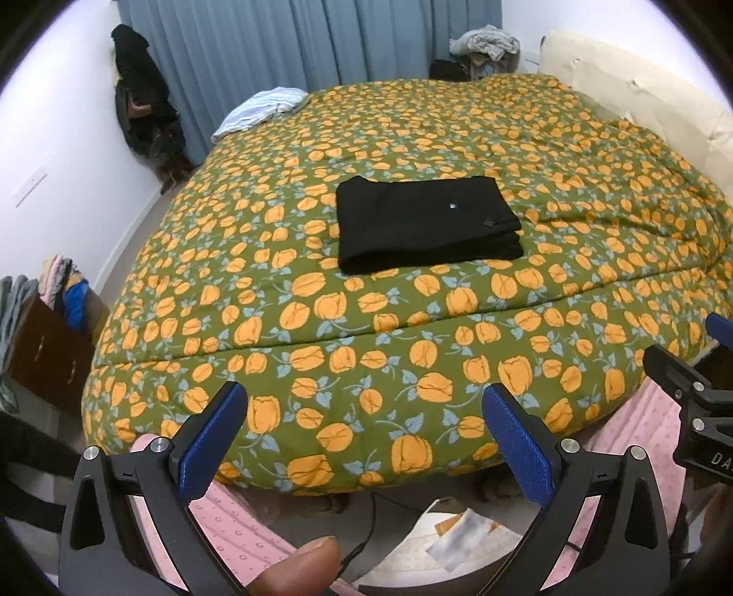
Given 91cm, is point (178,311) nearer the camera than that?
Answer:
Yes
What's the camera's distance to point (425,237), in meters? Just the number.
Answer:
0.432
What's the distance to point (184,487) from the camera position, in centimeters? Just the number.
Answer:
5.5
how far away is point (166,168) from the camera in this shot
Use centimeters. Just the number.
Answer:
189.2
